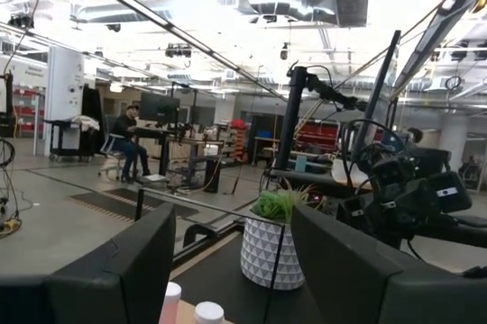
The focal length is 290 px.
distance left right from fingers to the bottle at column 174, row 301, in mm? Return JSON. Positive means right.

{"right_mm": -46}

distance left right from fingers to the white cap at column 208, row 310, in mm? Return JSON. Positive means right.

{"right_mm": -10}

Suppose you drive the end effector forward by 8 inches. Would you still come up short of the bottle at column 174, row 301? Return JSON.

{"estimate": false}

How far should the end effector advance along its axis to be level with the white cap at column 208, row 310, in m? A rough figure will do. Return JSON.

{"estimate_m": 0.14}

